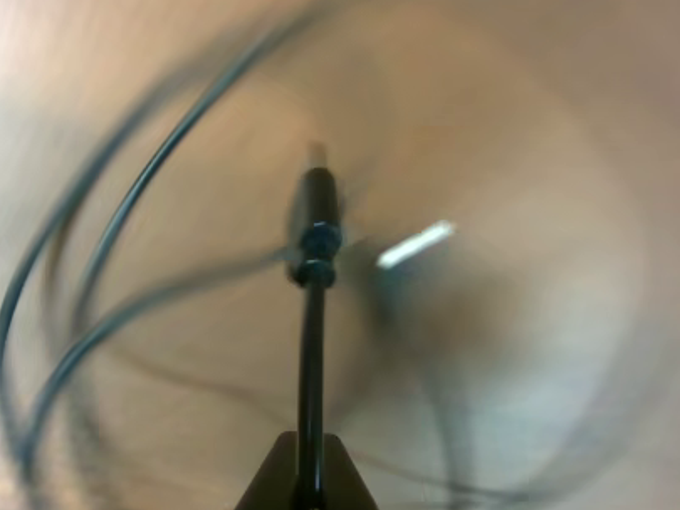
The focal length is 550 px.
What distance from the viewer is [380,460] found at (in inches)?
8.93

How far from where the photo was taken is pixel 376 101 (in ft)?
0.669

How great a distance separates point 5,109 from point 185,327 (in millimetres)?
92

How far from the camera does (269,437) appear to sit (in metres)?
0.211

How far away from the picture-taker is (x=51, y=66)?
0.170 metres

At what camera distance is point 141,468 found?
197 millimetres

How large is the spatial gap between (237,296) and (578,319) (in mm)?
152

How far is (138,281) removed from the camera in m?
0.187

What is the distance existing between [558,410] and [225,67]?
0.204 meters

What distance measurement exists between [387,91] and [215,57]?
0.207ft

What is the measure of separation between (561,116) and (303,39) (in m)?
0.112

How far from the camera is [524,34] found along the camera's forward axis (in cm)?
21.8

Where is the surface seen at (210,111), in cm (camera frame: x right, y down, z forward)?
(-4.5, -4.9, 18.7)

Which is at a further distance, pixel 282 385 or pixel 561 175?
pixel 561 175

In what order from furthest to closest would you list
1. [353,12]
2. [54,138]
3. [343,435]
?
[343,435] → [353,12] → [54,138]

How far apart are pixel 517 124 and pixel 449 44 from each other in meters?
0.043

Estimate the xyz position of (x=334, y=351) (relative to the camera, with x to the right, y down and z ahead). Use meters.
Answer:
(-0.002, 0.038, 0.213)

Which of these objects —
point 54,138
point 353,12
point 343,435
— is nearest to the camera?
point 54,138

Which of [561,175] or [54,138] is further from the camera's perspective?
[561,175]

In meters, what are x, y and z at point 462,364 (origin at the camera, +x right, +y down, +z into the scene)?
(0.052, 0.047, 0.232)

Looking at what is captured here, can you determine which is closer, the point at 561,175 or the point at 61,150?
the point at 61,150

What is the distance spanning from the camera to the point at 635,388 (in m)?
0.262

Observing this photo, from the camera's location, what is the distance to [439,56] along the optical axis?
0.684 feet
